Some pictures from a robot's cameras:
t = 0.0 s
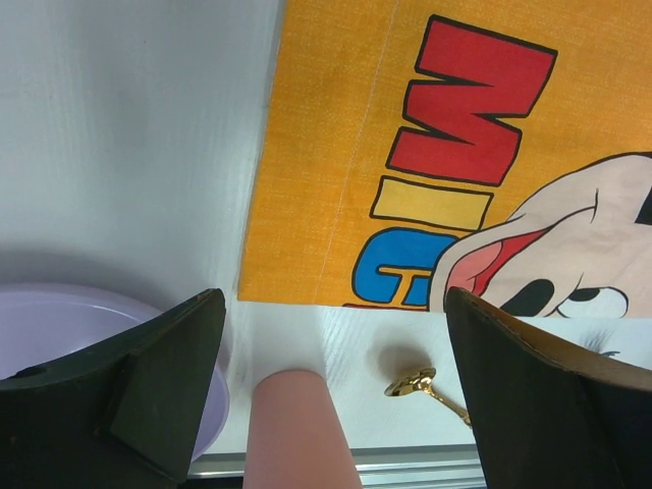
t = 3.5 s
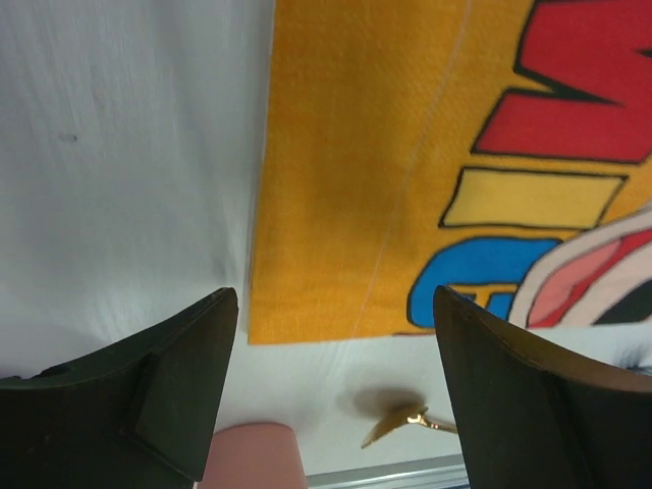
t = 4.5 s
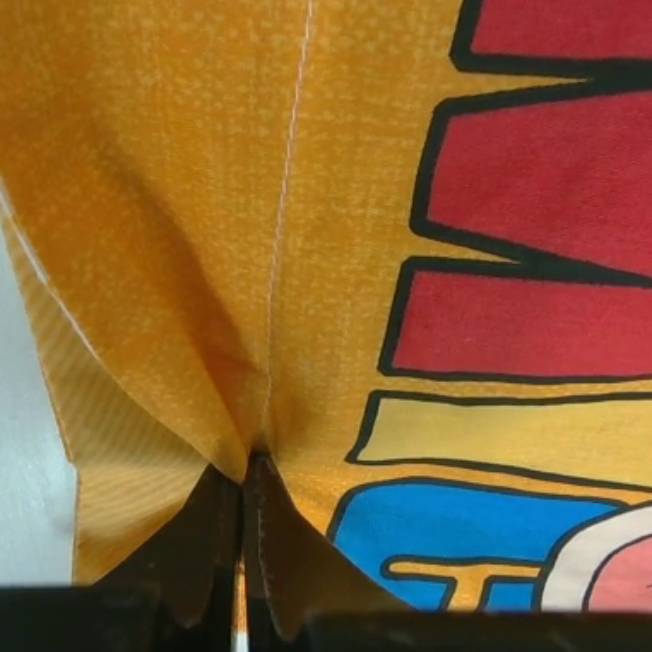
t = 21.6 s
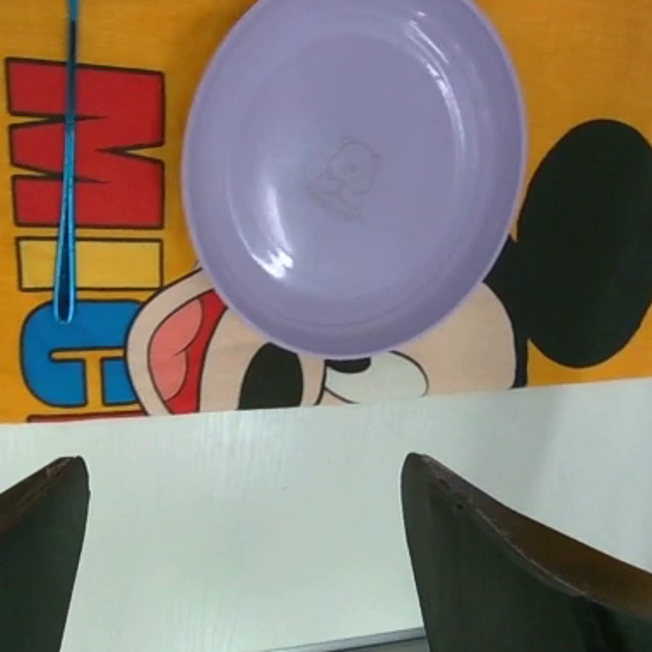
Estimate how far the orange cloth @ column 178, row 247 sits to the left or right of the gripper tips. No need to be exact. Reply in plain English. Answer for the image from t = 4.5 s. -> Maybe 1 centimetre left.
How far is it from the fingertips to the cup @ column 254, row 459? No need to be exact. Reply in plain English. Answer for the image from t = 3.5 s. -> roughly 14 centimetres
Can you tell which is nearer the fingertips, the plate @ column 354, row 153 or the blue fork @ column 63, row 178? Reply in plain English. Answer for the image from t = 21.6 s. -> I'd say the blue fork.
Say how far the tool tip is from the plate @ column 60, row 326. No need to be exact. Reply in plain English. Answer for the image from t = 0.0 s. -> It measures 19 centimetres.
